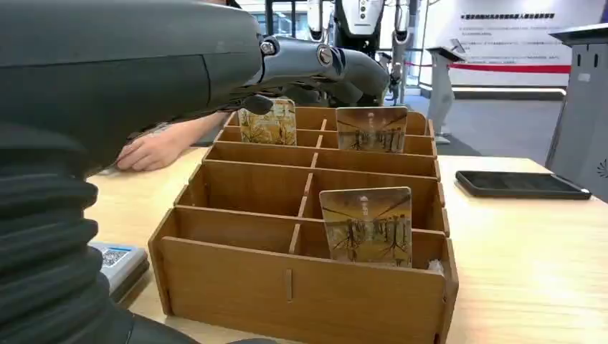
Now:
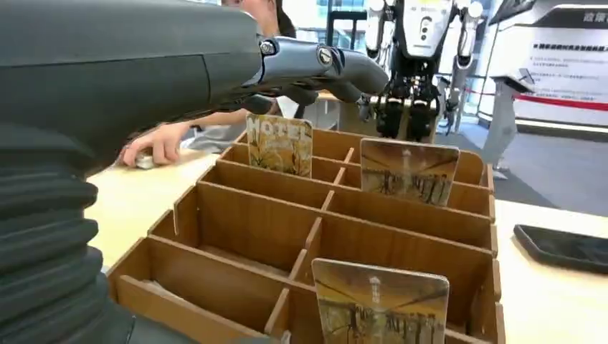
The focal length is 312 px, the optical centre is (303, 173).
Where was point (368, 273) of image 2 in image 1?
[359, 194]
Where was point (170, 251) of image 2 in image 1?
[196, 214]
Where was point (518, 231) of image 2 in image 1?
[459, 176]
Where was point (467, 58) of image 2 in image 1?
[404, 33]
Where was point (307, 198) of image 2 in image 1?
[297, 161]
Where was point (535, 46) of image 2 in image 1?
[462, 17]
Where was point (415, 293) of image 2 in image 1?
[390, 202]
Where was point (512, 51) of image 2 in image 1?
[442, 23]
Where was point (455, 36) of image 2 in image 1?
[391, 12]
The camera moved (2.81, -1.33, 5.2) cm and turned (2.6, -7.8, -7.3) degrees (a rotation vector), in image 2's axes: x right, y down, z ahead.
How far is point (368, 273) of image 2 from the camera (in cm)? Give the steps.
In image 1: (359, 194)
Lens distortion: small
With the camera's turn undone = (359, 194) rotated by (-2.6, 7.8, 7.3) degrees = (400, 219)
Shift in y = 219 − 273 = -54 px
Pixels from centre = 219 − 173 = 46 px
Depth = (focal length × move down − pixels from centre × move ahead) / shift = (312 × (-1.33) − 46 × 5.2) / (-54) = (-414.96 − 239.2) / (-54) = -654.16 / (-54) = 12.1 cm
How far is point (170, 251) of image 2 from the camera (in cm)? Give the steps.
In image 1: (196, 214)
Lens distortion: small
With the camera's turn undone = (196, 214) rotated by (-2.6, 7.8, 7.3) degrees = (236, 216)
Shift in x = 236 − 170 = 66 px
Pixels from centre = 236 − 303 = -67 px
Depth = (focal length × move right − pixels from centre × move ahead) / shift = (312 × 2.81 − (-67) × 5.2) / 66 = (876.72 − (-348.4)) / 66 = 1225.12 / 66 = 18.6 cm
